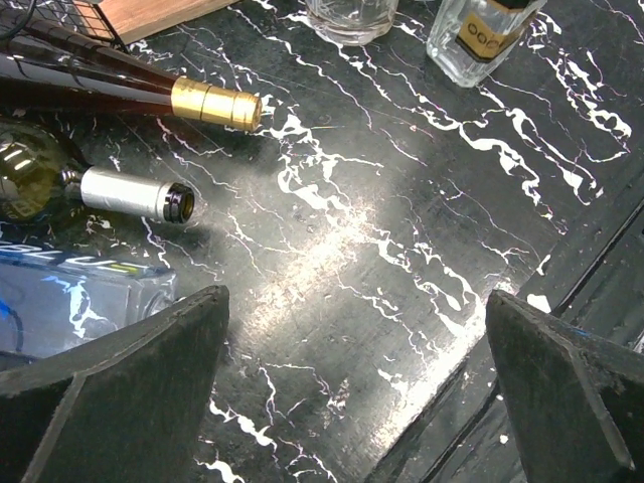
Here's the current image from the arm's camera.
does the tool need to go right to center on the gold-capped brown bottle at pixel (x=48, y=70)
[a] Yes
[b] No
b
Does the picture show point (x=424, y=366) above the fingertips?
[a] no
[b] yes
a
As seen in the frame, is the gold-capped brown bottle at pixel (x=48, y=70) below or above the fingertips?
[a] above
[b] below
a
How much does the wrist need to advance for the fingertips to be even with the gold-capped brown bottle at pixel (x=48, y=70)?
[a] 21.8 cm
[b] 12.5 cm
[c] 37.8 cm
a
